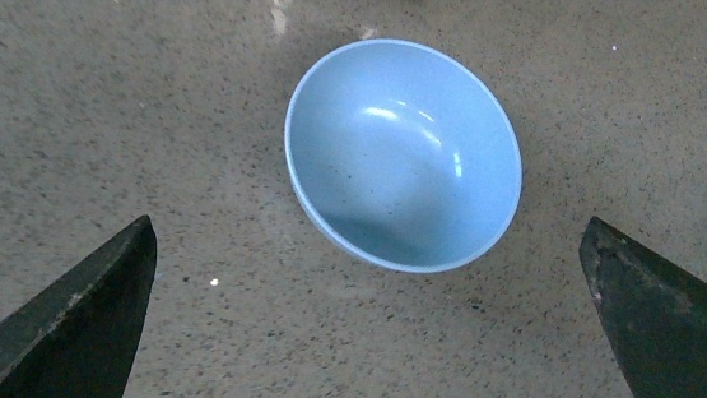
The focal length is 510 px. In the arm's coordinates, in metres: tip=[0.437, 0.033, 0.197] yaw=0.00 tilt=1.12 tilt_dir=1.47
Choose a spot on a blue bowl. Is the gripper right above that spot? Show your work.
Blue bowl: pixel (401, 152)
Where the gripper would land: (251, 373)
Gap right in the image ≈ 0.085 m
Gap up in the image ≈ 0.131 m
Image right, in the arm's axes = (cos(yaw), sin(yaw)) = (cos(0.00), sin(0.00)) = (1.000, 0.000)
Image up, in the arm's axes = (-sin(yaw), cos(yaw)) = (0.000, 1.000)
Move = gap right * image right + gap up * image up = 0.085 * (1.000, 0.000) + 0.131 * (0.000, 1.000) = (0.085, 0.131) m
Goal = tip + move = (0.437, 0.033) + (0.085, 0.131) = (0.522, 0.164) m
Length of the move = sqrt(0.085^2 + 0.131^2) = 0.156 m
Lined up (within 0.02 m)? 0.156 >= 0.02, so no
